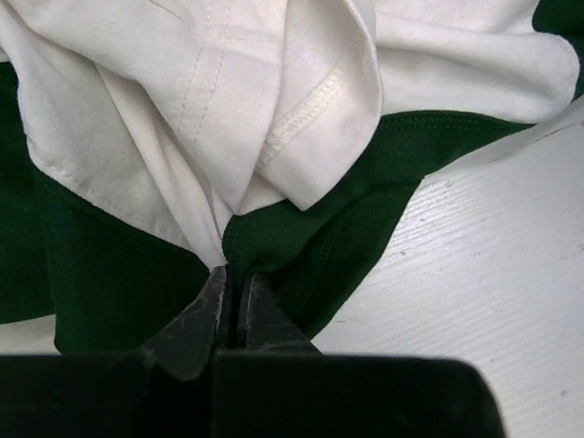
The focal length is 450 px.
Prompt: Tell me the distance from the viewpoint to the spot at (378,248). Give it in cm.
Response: About 17 centimeters

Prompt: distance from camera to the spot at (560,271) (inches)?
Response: About 8 inches

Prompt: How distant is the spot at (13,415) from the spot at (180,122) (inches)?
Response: About 4 inches

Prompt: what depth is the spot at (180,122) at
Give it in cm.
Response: About 13 centimeters

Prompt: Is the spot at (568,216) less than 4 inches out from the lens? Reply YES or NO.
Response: NO

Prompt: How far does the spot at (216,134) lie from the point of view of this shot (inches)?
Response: About 5 inches

